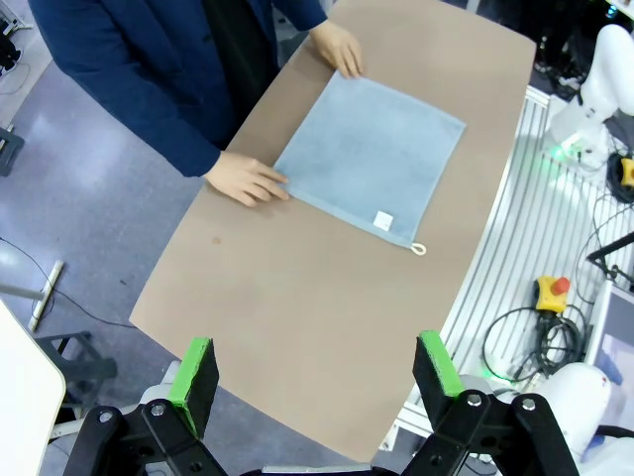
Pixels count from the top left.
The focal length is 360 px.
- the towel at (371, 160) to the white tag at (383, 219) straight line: 13.8cm
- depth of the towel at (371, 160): 76.0cm
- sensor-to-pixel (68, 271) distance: 177.0cm
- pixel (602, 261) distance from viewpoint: 77.5cm
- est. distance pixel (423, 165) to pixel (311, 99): 30.8cm
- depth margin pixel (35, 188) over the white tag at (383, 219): 124.6cm
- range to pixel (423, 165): 74.6cm
